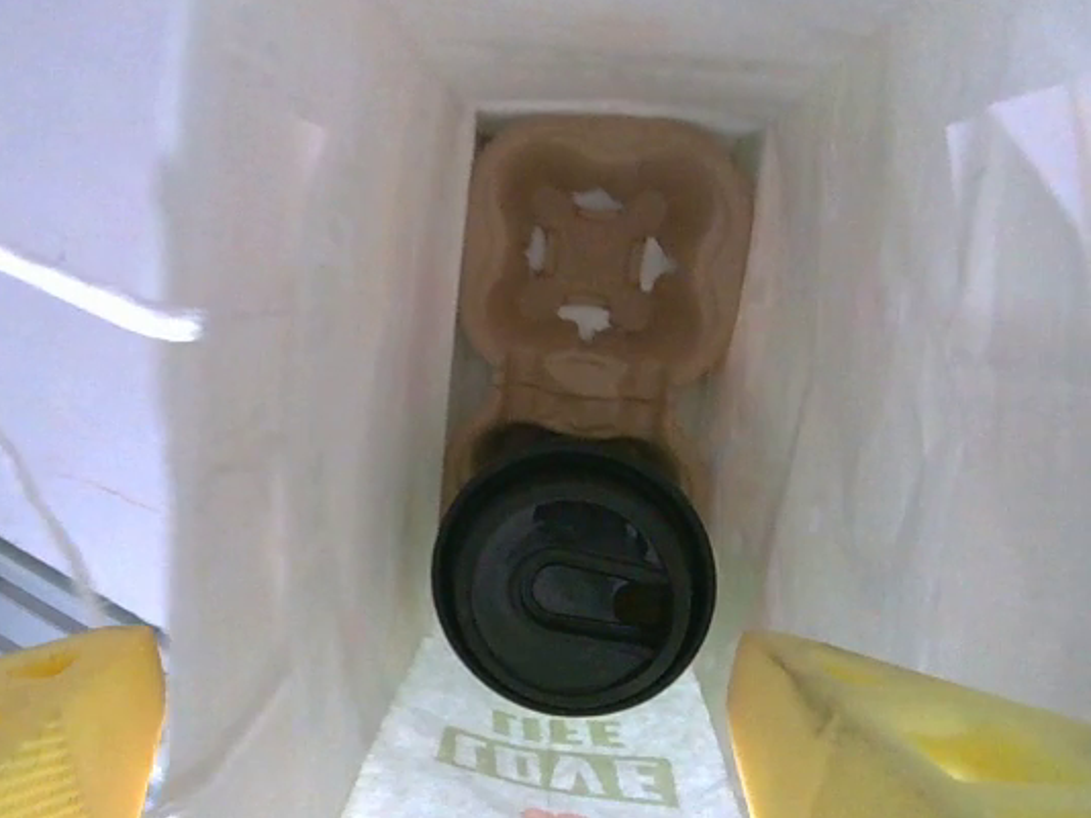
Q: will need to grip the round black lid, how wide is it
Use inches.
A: roughly 3.3 inches
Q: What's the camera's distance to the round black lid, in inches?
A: roughly 9.6 inches
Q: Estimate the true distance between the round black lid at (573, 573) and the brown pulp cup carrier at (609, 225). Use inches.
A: roughly 6.3 inches
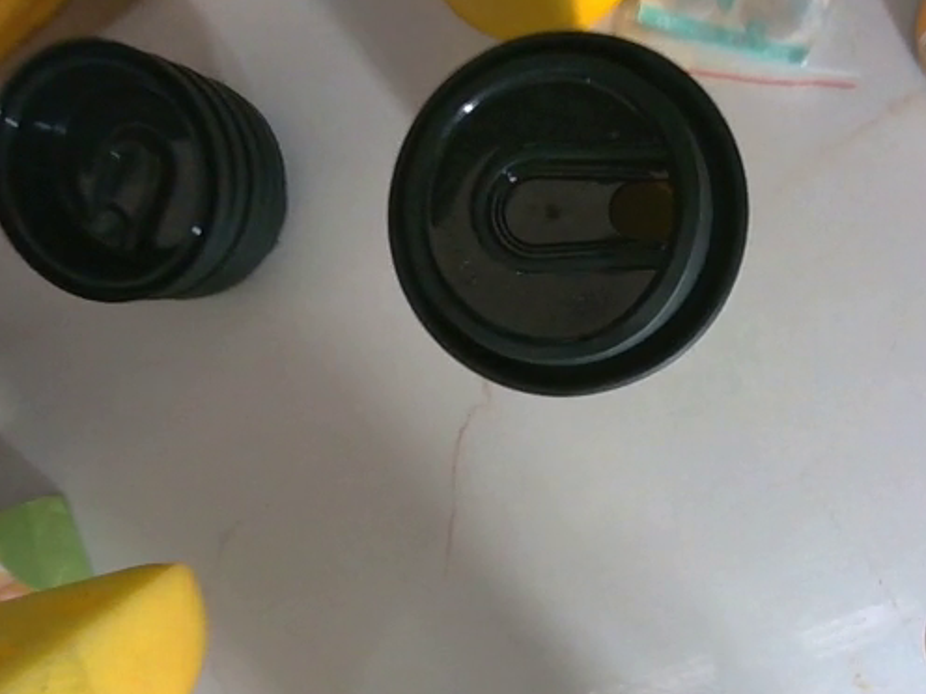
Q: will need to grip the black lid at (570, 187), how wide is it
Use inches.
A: roughly 3.3 inches
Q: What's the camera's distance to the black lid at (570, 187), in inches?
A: roughly 6.8 inches
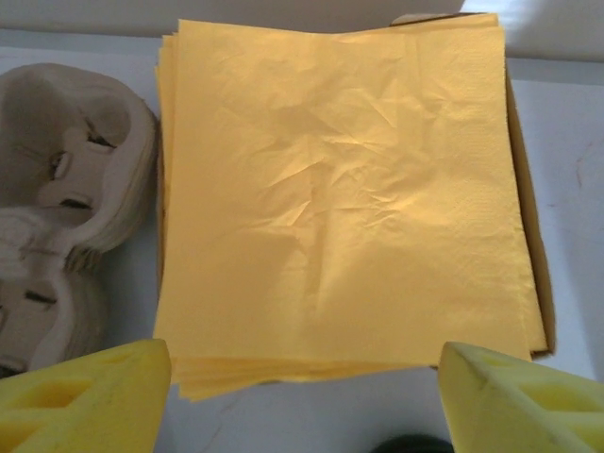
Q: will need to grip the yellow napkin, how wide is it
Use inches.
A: roughly 7.9 inches
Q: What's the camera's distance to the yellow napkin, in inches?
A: roughly 8.3 inches
